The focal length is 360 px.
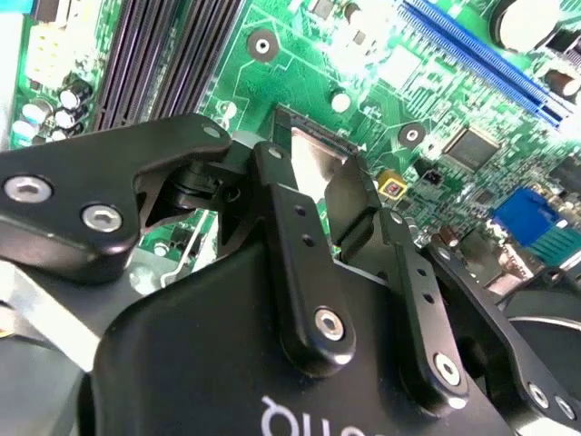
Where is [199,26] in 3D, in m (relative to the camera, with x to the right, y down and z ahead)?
(-0.032, -0.068, 0.129)

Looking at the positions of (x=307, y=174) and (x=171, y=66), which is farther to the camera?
(x=307, y=174)

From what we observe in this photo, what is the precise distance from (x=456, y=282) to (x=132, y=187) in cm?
9.9

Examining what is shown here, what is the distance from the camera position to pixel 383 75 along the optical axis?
14.5 cm

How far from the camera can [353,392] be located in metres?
0.07

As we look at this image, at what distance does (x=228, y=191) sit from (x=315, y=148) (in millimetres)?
58

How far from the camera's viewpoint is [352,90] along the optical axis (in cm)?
14.8

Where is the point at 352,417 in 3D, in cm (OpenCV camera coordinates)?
(1.1, 3.4, 6.1)

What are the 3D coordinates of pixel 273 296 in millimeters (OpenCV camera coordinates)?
(-3, 16, 73)

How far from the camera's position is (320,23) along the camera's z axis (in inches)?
5.22

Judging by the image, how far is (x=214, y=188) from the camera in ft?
0.36

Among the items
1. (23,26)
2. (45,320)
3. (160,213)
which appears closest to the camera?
(45,320)

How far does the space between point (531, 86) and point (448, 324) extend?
0.11 m

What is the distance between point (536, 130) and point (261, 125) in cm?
12.3

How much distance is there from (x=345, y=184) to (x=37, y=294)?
11.9cm

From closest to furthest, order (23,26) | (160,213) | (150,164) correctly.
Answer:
(150,164) < (160,213) < (23,26)

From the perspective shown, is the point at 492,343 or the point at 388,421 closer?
the point at 388,421

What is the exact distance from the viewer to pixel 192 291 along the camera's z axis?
0.214ft

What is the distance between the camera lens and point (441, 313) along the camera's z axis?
0.09 meters

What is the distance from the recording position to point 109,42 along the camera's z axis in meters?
0.13

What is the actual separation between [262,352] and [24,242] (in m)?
0.04

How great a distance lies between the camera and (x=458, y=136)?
160 mm
